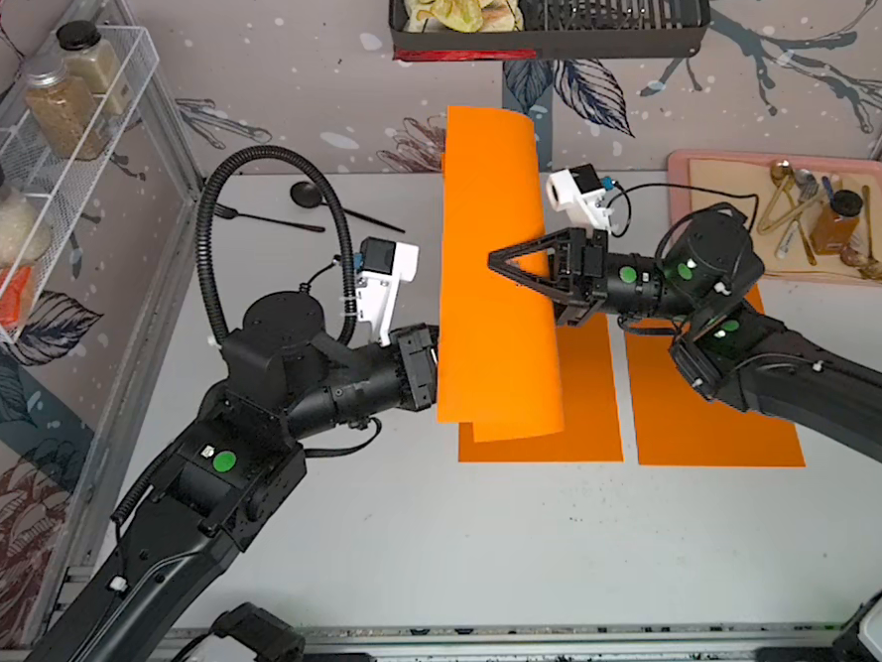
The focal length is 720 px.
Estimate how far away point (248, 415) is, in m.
0.534
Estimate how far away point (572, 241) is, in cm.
63.3
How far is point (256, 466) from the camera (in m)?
0.501
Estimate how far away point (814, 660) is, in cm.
75.8
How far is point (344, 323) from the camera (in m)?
0.606
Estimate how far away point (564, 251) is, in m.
0.634
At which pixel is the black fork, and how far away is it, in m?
(222, 211), 1.198 m
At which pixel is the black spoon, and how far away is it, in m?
(304, 195), 1.184 m
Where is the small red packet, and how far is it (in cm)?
(10, 306), 66.5 cm
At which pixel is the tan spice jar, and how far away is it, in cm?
(85, 55), 81.5 cm
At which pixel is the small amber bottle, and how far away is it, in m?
(834, 231), 1.072 m
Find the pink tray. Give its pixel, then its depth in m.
(680, 163), 1.244 m
